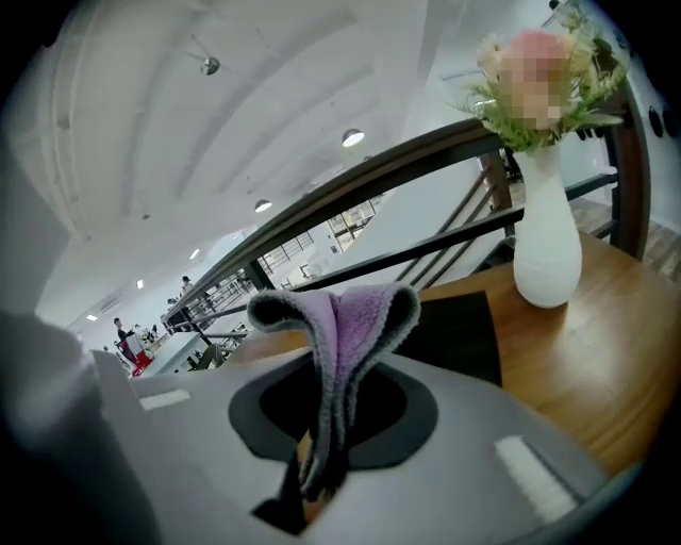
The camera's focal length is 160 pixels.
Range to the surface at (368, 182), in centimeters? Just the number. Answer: 36.2
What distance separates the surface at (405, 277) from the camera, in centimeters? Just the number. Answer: 204.8
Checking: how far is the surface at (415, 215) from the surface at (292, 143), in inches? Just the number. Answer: 193.0
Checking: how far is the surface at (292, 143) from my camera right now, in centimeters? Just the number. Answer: 432.2
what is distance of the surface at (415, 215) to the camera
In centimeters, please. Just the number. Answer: 189.2
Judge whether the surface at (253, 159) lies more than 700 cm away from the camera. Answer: no
